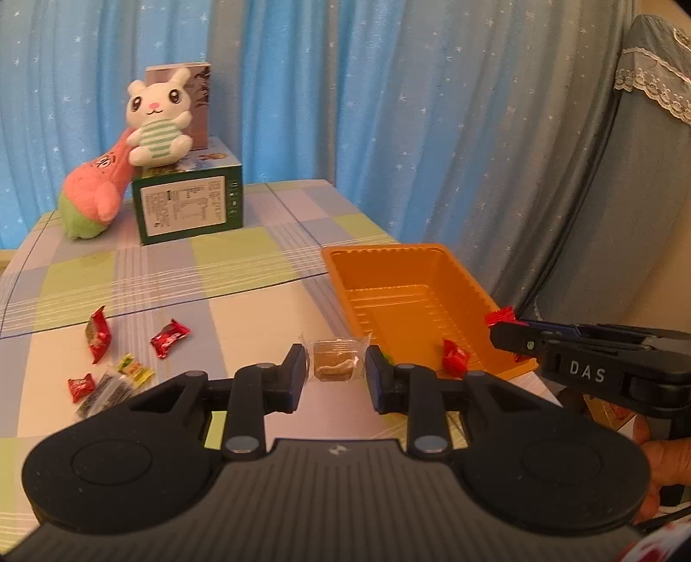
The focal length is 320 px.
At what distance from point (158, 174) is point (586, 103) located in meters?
1.389

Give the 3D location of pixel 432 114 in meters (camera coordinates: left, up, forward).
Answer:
(-0.284, 0.468, 0.844)

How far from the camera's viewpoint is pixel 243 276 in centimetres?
49.2

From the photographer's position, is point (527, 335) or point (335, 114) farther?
point (335, 114)

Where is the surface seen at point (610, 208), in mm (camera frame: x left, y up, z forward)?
(-922, 217, 777)

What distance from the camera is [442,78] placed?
2.564 feet

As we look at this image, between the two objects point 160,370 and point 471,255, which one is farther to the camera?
point 471,255

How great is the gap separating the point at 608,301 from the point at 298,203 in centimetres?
115.7

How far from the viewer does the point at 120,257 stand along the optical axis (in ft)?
1.571

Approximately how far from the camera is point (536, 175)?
930 millimetres

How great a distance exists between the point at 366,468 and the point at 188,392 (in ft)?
0.182

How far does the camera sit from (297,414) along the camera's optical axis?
1.053ft

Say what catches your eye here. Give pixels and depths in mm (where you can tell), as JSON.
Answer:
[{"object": "pink plush", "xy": [93, 190], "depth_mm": 463}, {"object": "clear packet", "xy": [335, 361]}, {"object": "orange tray", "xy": [389, 268], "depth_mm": 502}, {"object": "covered chair", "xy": [648, 173]}, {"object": "green box", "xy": [190, 203], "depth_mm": 522}, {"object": "white plush rabbit", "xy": [158, 126], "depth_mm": 449}]

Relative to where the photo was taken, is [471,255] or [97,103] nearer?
[97,103]

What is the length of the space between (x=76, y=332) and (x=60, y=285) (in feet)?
0.421

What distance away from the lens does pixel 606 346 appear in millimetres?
115

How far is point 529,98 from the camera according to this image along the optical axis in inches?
32.43

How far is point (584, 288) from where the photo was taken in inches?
36.81
